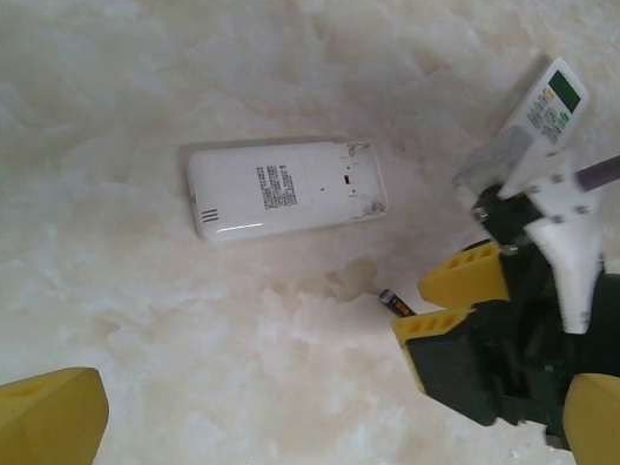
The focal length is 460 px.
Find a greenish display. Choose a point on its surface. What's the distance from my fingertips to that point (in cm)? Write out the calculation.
Where the fingertips would meet: pixel (335, 394), depth ≈ 9.4 cm
Greenish display: pixel (559, 86), depth ≈ 42.9 cm
Ahead = object depth - fingertip depth = 42.9 - 9.4 = 33.5 cm
Right of the fingertips ≈ 21.2 cm
Down from the fingertips ≈ -16.5 cm
Distance = √(ahead² + right² + down²) = √(33.5² + 21.2² + (-16.5)²) = 42.9 cm
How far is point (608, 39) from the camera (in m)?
0.520
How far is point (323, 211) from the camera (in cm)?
28.5
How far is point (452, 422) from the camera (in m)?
0.313
